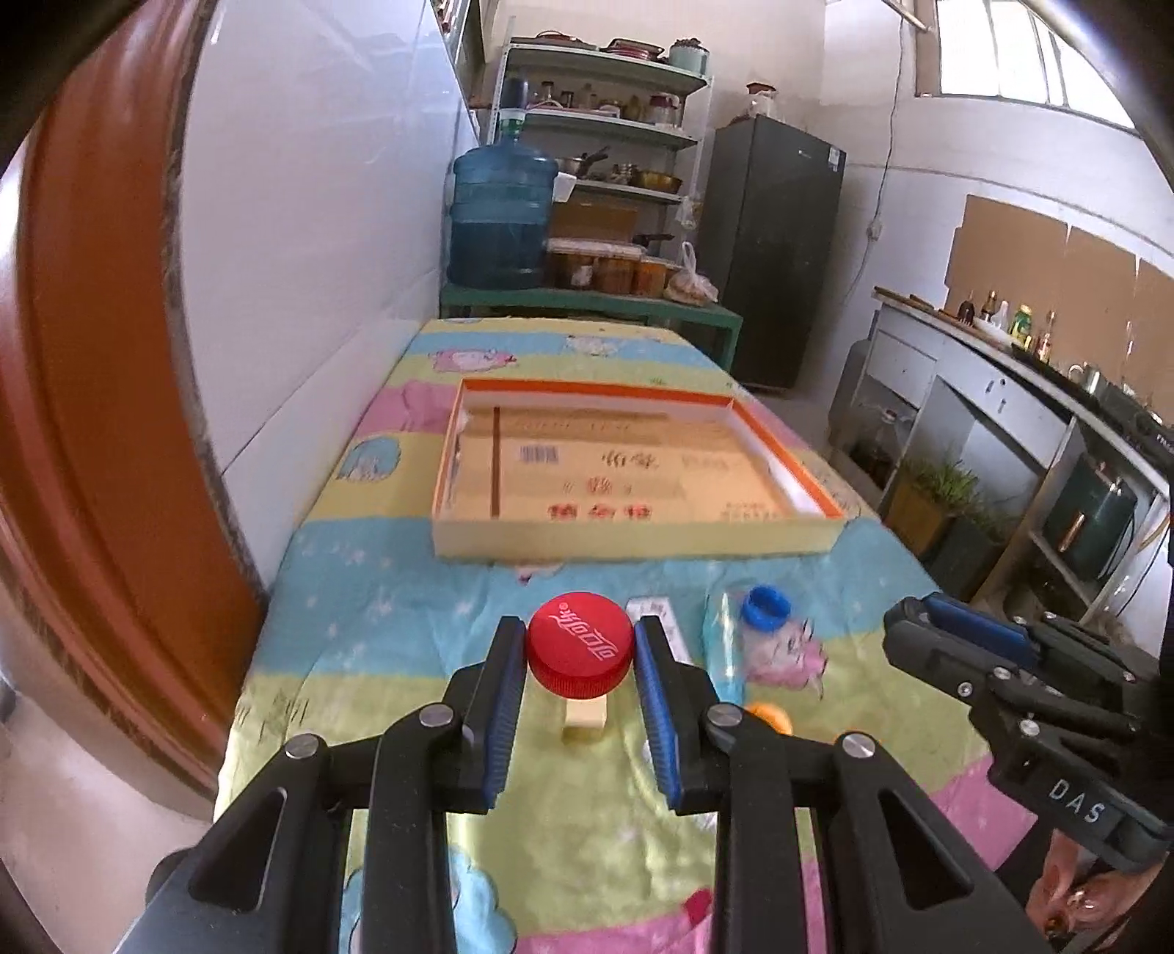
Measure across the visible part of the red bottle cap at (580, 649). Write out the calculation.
True size ~ 2.9 cm
Endpoints: (580, 592), (580, 698)
Apparent size = 698 - 592 = 106 px
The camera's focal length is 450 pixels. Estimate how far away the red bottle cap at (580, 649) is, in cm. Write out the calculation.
Depth = focal length * true size / apparent size = 450 * 2.9 / 106 = 12.3 cm
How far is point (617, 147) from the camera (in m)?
1.77
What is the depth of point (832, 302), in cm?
198.0
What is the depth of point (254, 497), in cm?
22.1
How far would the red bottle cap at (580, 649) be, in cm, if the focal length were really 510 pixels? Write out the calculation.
Depth = focal length * true size / apparent size = 510 * 2.9 / 106 = 14.0 cm
